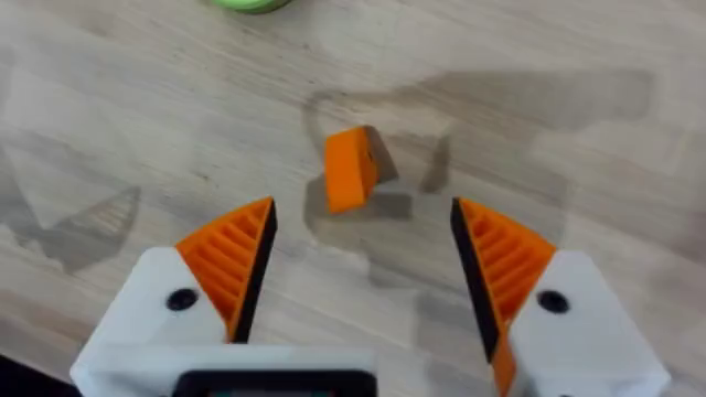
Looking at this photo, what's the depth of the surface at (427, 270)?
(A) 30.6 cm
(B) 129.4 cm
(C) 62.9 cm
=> A
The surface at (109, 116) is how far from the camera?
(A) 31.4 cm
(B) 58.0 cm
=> A
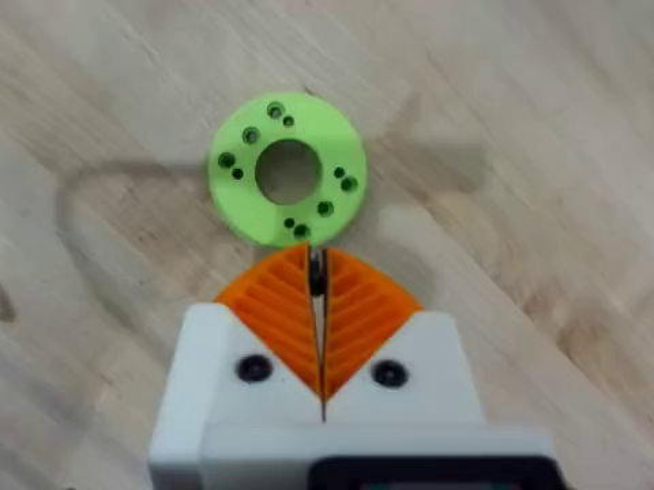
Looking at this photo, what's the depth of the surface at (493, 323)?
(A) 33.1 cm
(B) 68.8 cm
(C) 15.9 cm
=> A
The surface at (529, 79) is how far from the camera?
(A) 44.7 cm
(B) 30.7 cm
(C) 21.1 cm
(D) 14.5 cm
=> B
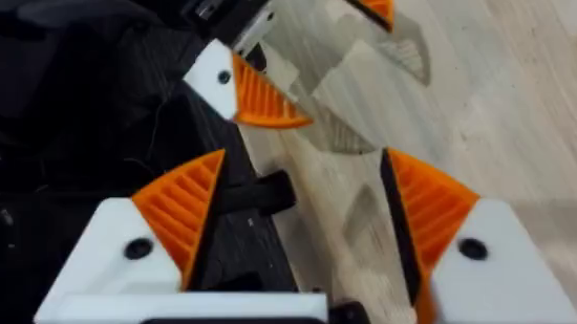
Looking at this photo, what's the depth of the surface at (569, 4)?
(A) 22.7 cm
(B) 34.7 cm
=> B
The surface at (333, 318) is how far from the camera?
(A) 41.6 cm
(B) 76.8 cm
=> A
